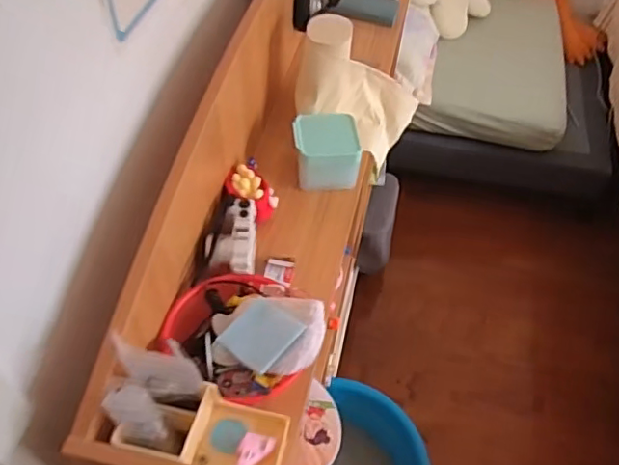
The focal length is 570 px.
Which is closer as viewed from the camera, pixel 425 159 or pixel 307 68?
pixel 307 68

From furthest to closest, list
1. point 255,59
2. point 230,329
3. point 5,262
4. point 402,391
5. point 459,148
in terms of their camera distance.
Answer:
point 459,148 > point 402,391 > point 255,59 > point 230,329 > point 5,262

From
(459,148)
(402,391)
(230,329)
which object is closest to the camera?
(230,329)

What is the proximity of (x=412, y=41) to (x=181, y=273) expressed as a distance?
52.68 inches

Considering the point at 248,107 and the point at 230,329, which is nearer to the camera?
the point at 230,329

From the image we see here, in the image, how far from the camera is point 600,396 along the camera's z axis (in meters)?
1.598

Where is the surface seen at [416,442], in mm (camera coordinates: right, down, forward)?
(238, 468, 1223)

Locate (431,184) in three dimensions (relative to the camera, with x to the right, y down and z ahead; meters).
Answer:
(0.405, -0.150, 1.868)

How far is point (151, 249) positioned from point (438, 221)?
136.1cm

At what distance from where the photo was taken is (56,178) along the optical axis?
55.0 centimetres

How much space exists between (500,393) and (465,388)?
0.129m

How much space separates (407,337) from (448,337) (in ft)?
0.389

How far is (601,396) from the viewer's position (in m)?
1.598

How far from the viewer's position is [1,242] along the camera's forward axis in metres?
0.489

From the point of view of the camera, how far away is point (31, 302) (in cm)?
54.5

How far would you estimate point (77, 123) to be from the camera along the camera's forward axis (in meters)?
0.576

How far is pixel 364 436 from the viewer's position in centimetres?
125.4

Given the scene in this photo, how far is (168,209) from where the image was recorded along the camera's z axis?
62.7cm

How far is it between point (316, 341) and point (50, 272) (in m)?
0.284

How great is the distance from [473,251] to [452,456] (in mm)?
645

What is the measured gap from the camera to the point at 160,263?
0.641 metres

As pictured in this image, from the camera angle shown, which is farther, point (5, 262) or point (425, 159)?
point (425, 159)

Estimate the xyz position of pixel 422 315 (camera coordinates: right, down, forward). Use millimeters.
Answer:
(340, 253, 1668)
